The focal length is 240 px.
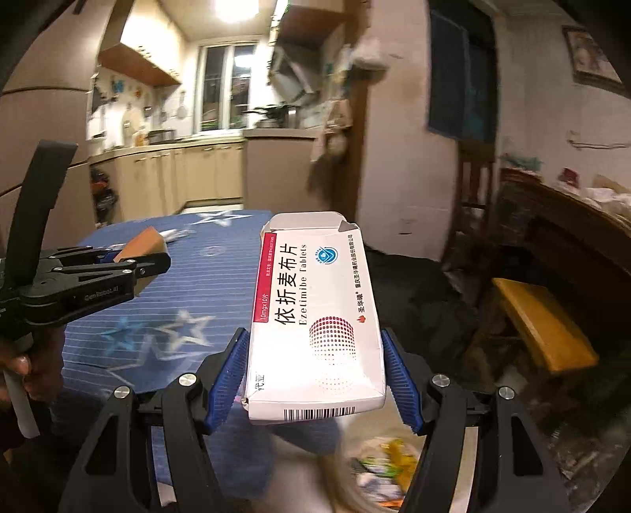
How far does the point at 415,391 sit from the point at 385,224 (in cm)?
127.5

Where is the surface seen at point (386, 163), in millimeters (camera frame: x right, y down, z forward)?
(347, -528, 1091)

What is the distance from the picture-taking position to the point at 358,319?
11.6 centimetres

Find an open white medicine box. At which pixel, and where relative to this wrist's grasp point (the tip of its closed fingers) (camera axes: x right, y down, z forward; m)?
(315, 315), offset (-0.002, -0.013, -0.010)

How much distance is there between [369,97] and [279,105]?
0.841 m

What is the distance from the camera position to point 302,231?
15.9 cm

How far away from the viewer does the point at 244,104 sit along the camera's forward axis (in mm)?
2546

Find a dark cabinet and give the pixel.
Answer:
[571,236]

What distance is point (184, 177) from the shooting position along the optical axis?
92.39 inches

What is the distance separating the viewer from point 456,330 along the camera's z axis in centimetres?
74.1

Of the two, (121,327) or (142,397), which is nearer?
(142,397)

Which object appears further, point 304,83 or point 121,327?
point 304,83

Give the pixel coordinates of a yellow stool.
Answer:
(548, 327)

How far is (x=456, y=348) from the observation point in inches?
27.71

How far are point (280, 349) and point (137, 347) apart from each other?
0.209 m

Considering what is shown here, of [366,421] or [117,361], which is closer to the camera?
[117,361]

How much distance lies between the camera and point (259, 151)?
3.876 feet

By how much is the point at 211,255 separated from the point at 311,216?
29.2 cm

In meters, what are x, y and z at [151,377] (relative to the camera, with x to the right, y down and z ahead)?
(-0.160, 0.104, 0.176)

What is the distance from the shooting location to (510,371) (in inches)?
29.28
